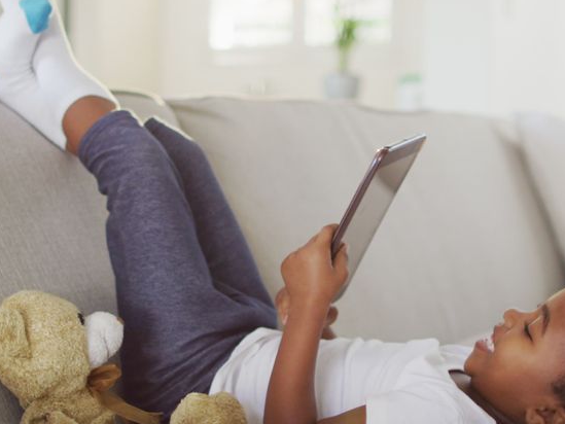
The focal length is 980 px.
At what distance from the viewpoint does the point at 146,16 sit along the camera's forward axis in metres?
6.02

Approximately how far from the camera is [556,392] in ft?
3.14

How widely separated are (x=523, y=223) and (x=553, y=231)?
7.0 inches

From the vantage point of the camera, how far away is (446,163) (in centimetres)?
211

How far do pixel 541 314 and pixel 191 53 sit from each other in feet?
17.2

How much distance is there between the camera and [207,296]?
1.16 m

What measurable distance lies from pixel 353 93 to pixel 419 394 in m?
3.73

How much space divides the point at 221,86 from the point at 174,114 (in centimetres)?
442

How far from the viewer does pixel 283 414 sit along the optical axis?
979 millimetres

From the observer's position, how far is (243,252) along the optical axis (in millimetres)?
1337

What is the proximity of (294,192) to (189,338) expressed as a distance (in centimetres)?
55

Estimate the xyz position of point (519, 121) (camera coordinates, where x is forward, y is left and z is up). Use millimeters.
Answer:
(2466, -601, 229)

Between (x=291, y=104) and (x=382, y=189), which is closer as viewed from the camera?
(x=382, y=189)

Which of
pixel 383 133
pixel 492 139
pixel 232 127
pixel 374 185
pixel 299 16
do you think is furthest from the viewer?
pixel 299 16

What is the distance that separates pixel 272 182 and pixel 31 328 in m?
0.70

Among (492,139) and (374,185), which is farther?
(492,139)

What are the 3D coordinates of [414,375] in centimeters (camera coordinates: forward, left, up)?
(102, -14, -17)

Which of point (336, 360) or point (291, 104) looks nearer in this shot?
point (336, 360)

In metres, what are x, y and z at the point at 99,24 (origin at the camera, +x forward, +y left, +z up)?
(5.52, 1.02, 1.05)

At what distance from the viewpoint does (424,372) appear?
3.35 ft

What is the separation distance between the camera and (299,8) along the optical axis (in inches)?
225

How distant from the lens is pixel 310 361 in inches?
39.0

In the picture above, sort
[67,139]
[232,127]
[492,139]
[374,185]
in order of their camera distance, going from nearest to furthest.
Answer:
[374,185], [67,139], [232,127], [492,139]
